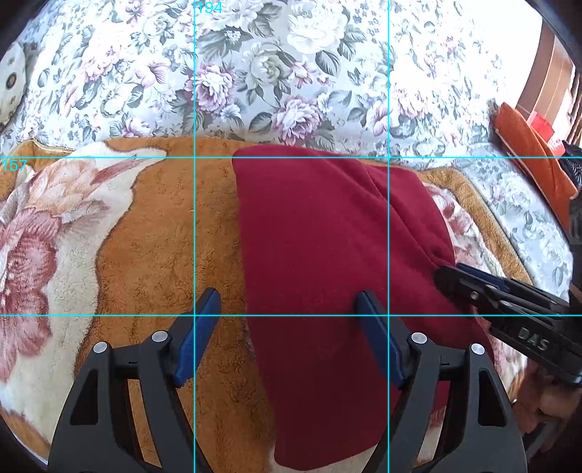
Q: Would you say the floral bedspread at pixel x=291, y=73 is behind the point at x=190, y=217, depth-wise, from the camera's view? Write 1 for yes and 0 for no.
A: 1
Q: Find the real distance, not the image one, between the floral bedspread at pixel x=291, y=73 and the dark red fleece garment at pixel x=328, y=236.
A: 30.2 centimeters
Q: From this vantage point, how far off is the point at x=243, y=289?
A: 16.7 centimeters
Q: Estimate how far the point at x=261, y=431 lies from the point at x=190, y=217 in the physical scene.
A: 19.1 centimeters
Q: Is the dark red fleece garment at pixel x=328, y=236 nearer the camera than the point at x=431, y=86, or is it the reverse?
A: the dark red fleece garment at pixel x=328, y=236
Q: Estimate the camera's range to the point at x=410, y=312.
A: 12.0 centimeters
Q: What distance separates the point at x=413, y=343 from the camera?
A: 6.6 centimeters
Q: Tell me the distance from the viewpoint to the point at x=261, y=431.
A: 10.3 centimeters
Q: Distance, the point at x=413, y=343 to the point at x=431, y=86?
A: 51.5 centimeters
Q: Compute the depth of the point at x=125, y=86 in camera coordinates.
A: 23.4 centimeters
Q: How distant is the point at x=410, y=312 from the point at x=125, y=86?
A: 47.6 centimeters
